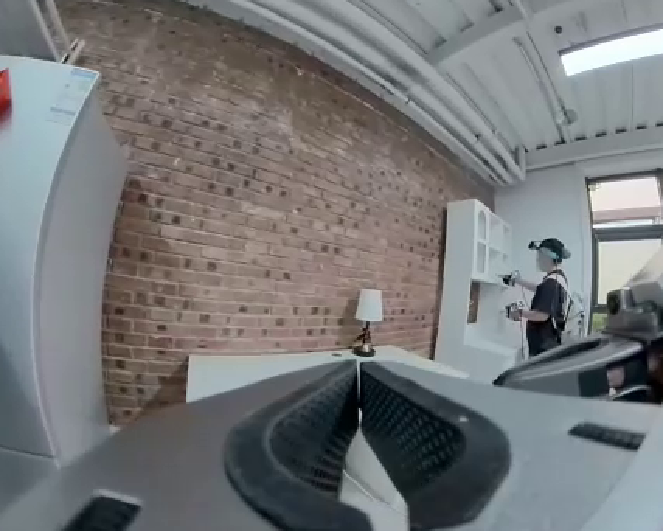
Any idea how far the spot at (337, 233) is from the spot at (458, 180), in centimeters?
156 cm.
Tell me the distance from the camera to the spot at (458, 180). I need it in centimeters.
203 cm.
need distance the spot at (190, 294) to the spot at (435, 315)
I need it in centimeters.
179 cm.
